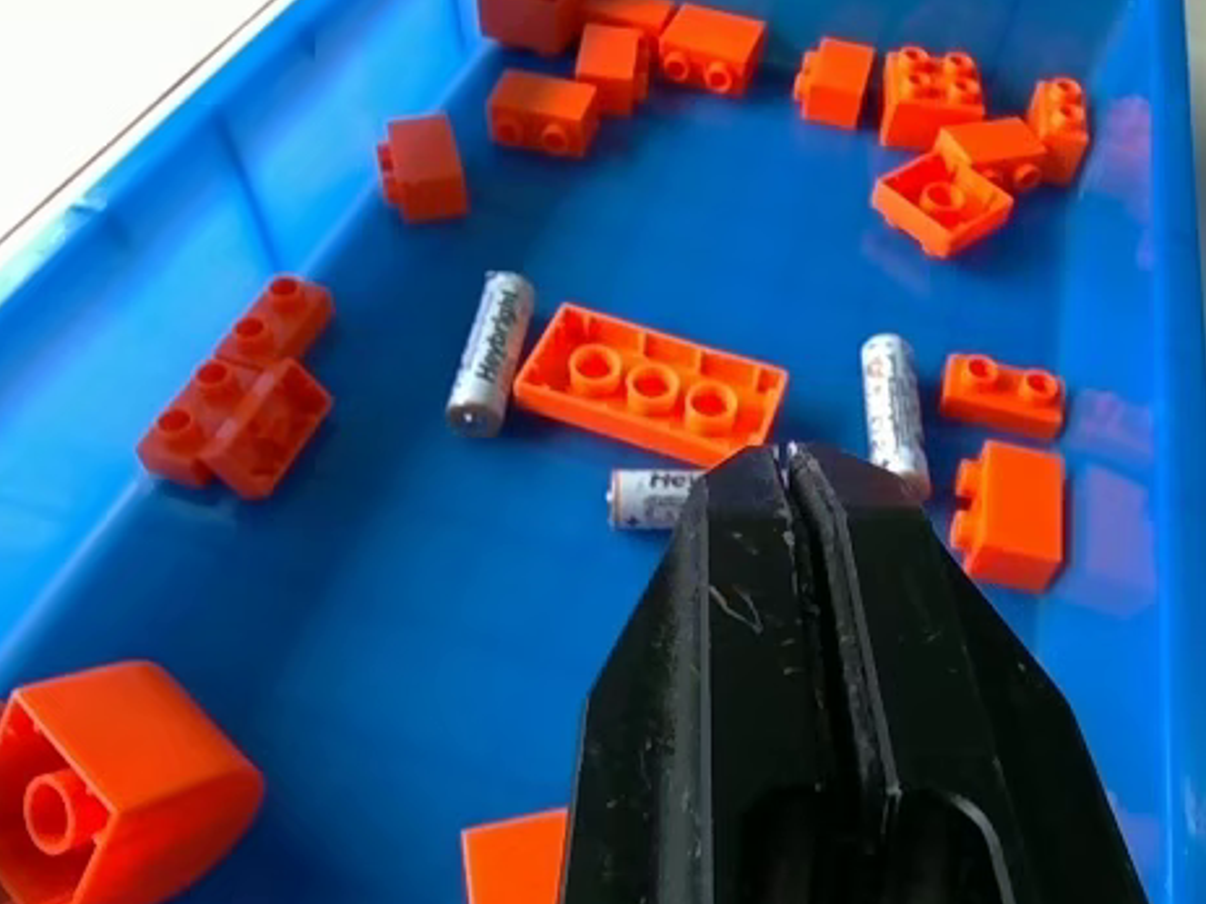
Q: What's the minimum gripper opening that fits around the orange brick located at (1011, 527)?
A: About 2.1 cm across.
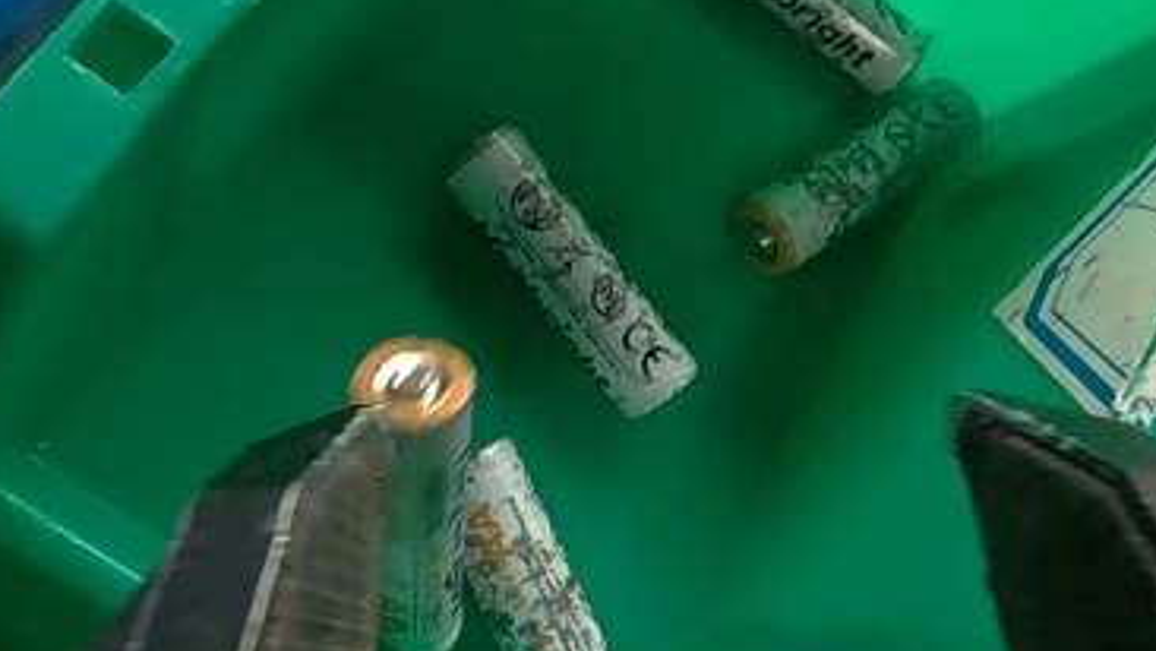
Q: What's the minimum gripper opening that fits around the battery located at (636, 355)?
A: About 1.2 cm across.
